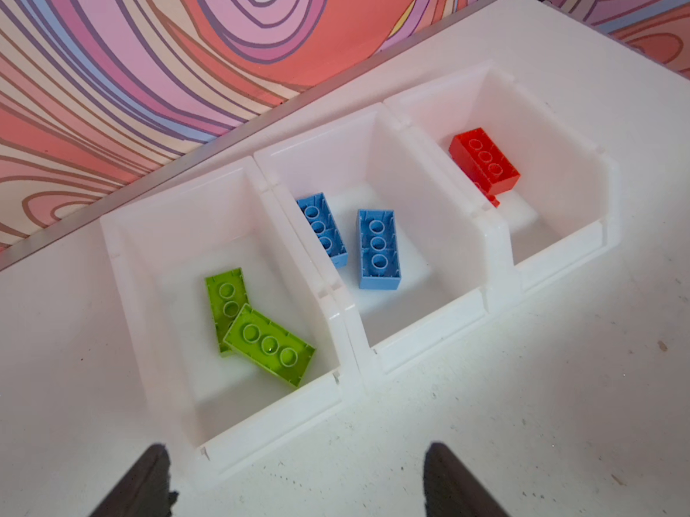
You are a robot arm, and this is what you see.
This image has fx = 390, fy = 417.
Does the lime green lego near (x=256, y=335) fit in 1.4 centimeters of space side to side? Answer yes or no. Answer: No
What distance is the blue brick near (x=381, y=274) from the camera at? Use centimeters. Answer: About 32.3 centimeters.
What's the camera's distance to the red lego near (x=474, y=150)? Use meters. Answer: Depth: 0.383 meters.
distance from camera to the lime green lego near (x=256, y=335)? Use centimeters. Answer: It's 29.8 centimeters away.
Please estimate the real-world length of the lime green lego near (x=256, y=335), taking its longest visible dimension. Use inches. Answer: It measures roughly 2.5 inches.
